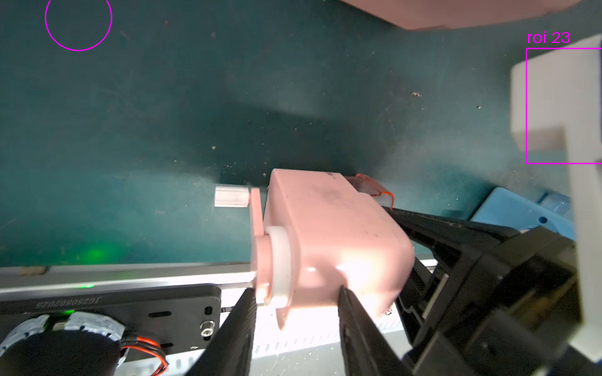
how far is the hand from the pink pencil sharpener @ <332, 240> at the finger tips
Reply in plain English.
The pink pencil sharpener @ <332, 240> is located 0.033 m from the end effector's fingertips.
